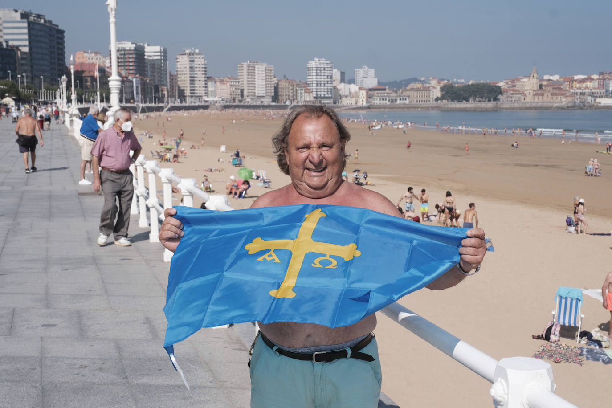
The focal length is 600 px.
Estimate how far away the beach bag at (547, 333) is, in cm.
707.4
